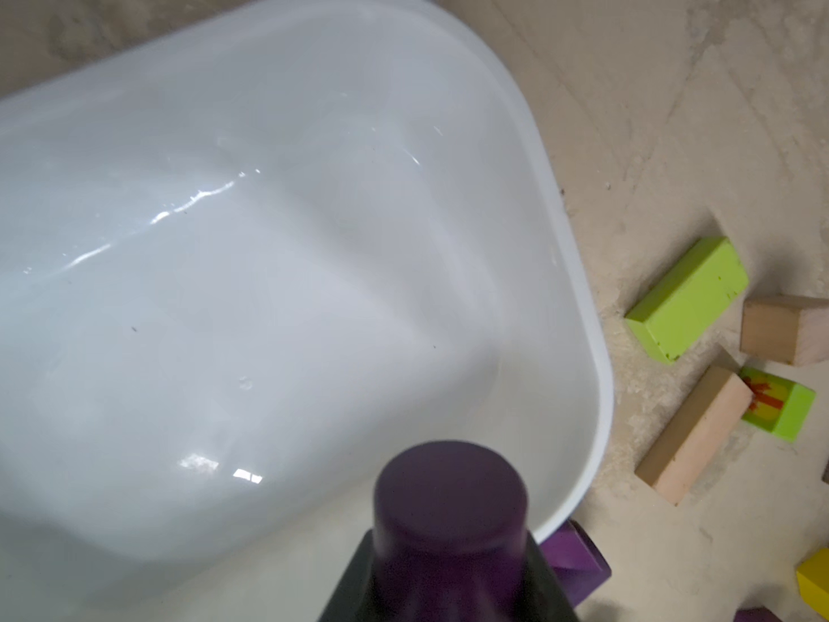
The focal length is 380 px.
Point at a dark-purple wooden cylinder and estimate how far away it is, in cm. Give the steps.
Pixel: (449, 533)
Edge pixels: (374, 560), (524, 560)
Span in the image = 524 - 374 = 150 px
True span ~ 2.8 cm
Depth = focal length * true span / span in the image = 380 * 2.8 / 150 = 7.1 cm
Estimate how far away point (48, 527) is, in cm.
14.9
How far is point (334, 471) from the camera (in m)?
0.172
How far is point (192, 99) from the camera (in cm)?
9.6
